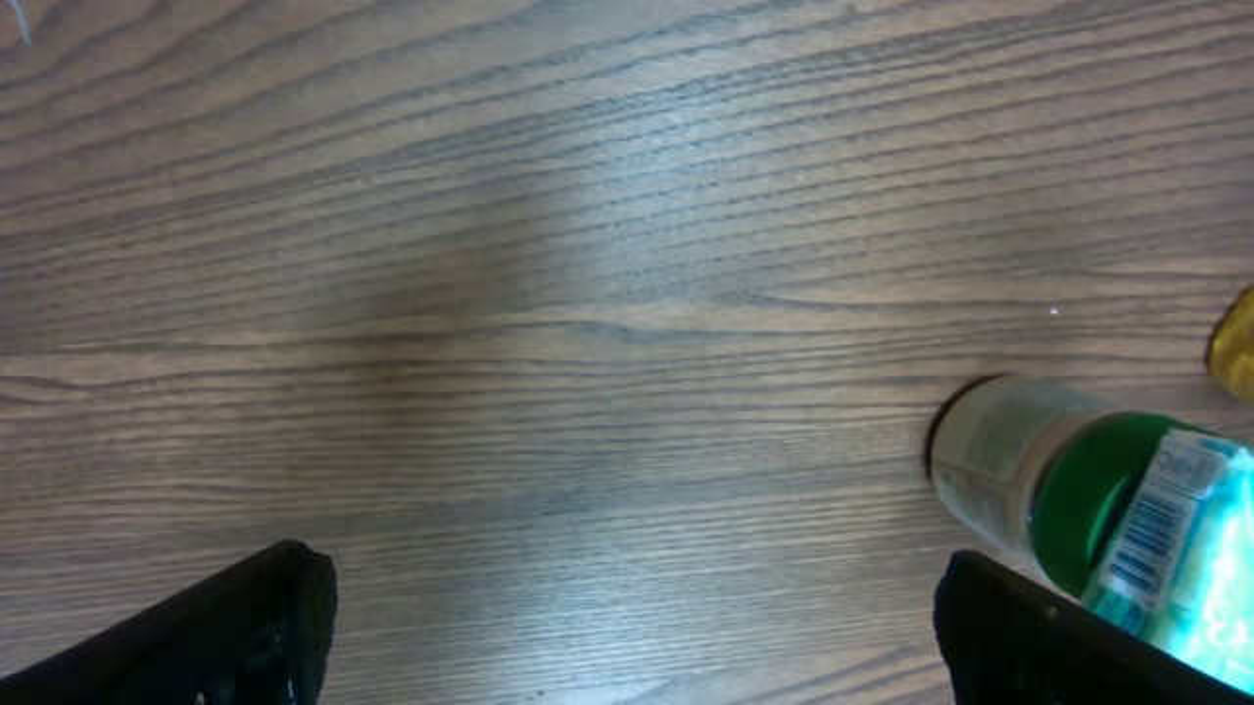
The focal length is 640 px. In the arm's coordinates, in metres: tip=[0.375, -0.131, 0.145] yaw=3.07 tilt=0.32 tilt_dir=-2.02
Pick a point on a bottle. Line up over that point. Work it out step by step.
Bottle: at (1039, 451)
Where the gripper would land: (579, 378)
Error right in the image ≈ 0.149 m
Error up in the image ≈ -0.015 m
Image right, in the arm's axes = (cos(yaw), sin(yaw)) = (cos(3.07), sin(3.07)) = (-0.997, 0.072)
Image up, in the arm's axes = (-sin(yaw), cos(yaw)) = (-0.072, -0.997)
Move = error right · image right + error up · image up = 0.149 · (-0.997, 0.072) + (-0.015) · (-0.072, -0.997) = (-0.147, 0.026) m
Target = tip + move = (0.375, -0.131) + (-0.147, 0.026) = (0.228, -0.105) m
Length of the move = √((-0.147)² + 0.026²) = 0.149 m
Lined up already (within 0.02 m)? 0.149 ≥ 0.02, so no
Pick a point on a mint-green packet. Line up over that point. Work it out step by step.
Mint-green packet: at (1168, 590)
Where the gripper would land: (579, 378)
Error right in the image ≈ 0.147 m
Error up in the image ≈ -0.036 m
Image right, in the arm's axes = (cos(yaw), sin(yaw)) = (cos(3.07), sin(3.07)) = (-0.997, 0.072)
Image up, in the arm's axes = (-sin(yaw), cos(yaw)) = (-0.072, -0.997)
Move = error right · image right + error up · image up = 0.147 · (-0.997, 0.072) + (-0.036) · (-0.072, -0.997) = (-0.144, 0.046) m
Target = tip + move = (0.375, -0.131) + (-0.144, 0.046) = (0.231, -0.085) m
Length of the move = √((-0.144)² + 0.046²) = 0.151 m
Lined up already (within 0.02 m)? 0.151 ≥ 0.02, so no
